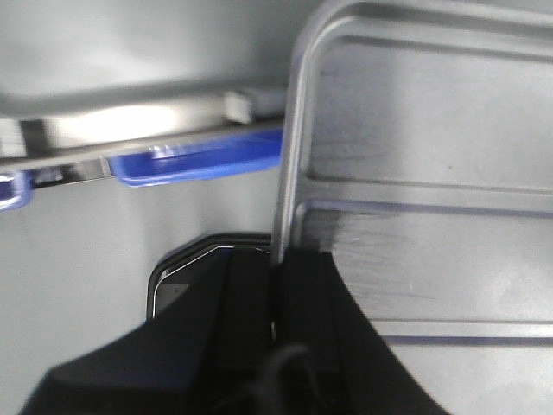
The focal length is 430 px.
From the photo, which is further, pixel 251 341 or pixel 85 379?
pixel 251 341

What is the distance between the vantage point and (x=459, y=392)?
0.151m

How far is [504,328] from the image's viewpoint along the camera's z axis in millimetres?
151

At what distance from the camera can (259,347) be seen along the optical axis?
0.080 meters

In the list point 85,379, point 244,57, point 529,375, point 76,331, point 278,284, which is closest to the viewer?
point 85,379

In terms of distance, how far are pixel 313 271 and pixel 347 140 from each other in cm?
4.5

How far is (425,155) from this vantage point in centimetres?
13.5

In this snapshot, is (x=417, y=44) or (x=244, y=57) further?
(x=244, y=57)

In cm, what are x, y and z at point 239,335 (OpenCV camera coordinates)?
(-0.5, 2.8, 8.3)

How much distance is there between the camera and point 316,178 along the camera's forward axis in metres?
0.131

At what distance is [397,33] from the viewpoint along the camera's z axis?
125 millimetres

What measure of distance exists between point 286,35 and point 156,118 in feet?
0.250

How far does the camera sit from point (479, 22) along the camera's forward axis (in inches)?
4.90

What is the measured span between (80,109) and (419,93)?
136 mm

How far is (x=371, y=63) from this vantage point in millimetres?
127

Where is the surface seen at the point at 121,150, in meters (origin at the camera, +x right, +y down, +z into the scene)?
(-0.060, -0.016, 0.177)

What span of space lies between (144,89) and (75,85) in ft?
0.096
